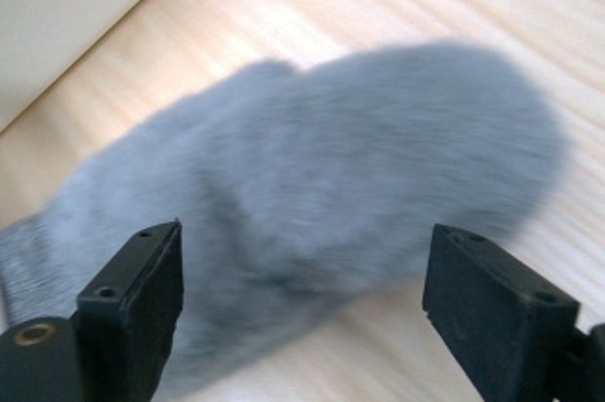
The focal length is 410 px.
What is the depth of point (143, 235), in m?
0.093
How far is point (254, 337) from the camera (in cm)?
15.7
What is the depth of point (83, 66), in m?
0.236
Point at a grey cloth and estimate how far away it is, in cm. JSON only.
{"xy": [310, 166], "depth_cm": 13.1}
